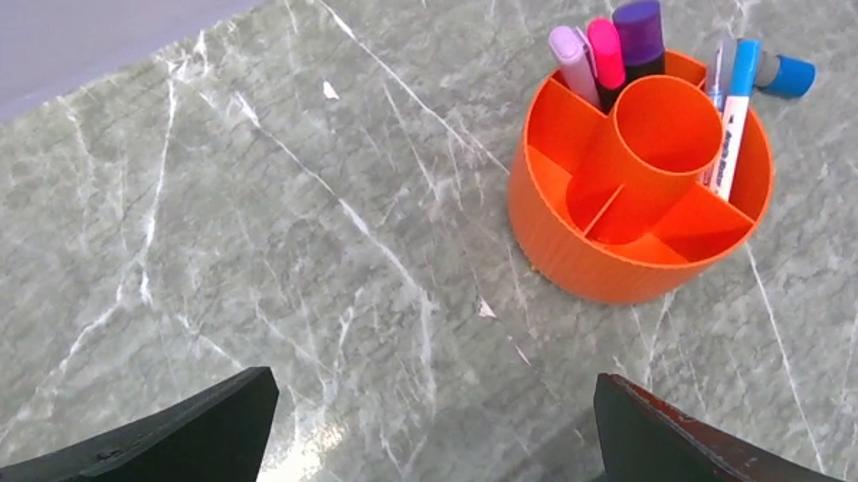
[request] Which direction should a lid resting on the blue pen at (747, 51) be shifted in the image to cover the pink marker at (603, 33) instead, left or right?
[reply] left
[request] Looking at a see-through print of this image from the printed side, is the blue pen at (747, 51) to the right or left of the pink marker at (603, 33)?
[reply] right
